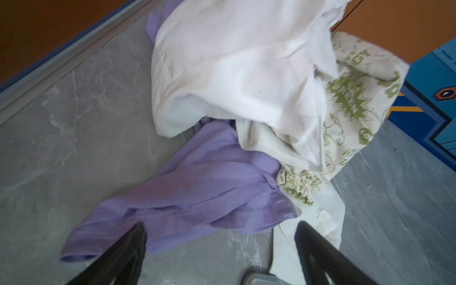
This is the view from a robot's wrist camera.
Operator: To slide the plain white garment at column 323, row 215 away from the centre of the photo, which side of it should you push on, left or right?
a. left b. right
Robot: a
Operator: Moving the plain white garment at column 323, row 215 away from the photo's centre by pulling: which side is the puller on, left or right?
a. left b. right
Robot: b
